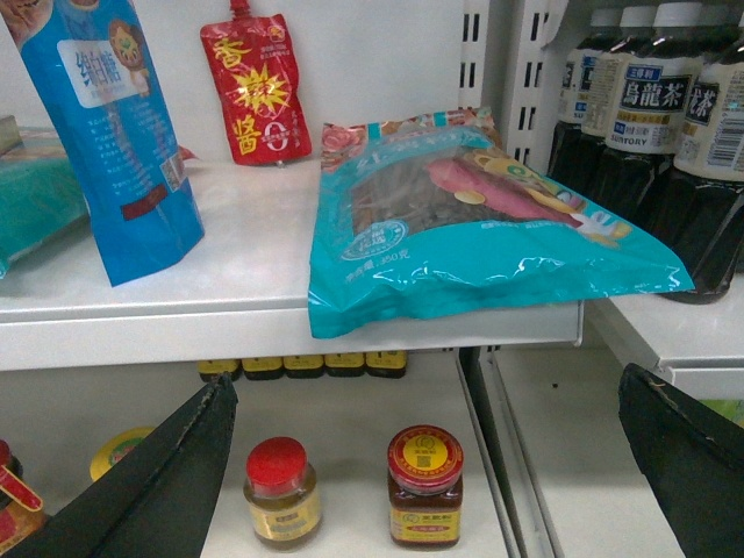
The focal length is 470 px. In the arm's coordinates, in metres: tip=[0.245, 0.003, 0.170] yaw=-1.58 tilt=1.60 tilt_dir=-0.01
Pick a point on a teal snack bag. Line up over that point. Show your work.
Teal snack bag: at (465, 222)
Spot straight below the gripper: below the image
Offset right in the image ≈ 0.042 m
Offset up in the image ≈ 0.187 m
Image right, in the arm's axes = (cos(yaw), sin(yaw)) = (cos(-1.58), sin(-1.58)) = (-0.009, -1.000)
Image up, in the arm's axes = (-sin(yaw), cos(yaw)) = (1.000, -0.009)
Move = offset right × image right + offset up × image up = 0.042 × (-0.009, -1.000) + 0.187 × (1.000, -0.009) = (0.187, -0.044) m
Target = tip + move = (0.245, 0.003) + (0.187, -0.044) = (0.432, -0.041) m
Distance to move = √(0.187² + (-0.044)²) = 0.192 m
Lined up before the move (within 0.02 m)? 0.192 ≥ 0.02, so no
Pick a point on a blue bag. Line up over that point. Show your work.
Blue bag: at (112, 129)
Spot straight below the gripper: below the image
Offset right in the image ≈ -0.164 m
Offset up in the image ≈ 0.206 m
Image right, in the arm's axes = (cos(yaw), sin(yaw)) = (cos(-1.58), sin(-1.58)) = (-0.009, -1.000)
Image up, in the arm's axes = (-sin(yaw), cos(yaw)) = (1.000, -0.009)
Move = offset right × image right + offset up × image up = -0.164 × (-0.009, -1.000) + 0.206 × (1.000, -0.009) = (0.207, 0.162) m
Target = tip + move = (0.245, 0.003) + (0.207, 0.162) = (0.452, 0.165) m
Distance to move = √(0.207² + 0.162²) = 0.263 m
Lined up before the move (within 0.02 m)? 0.263 ≥ 0.02, so no
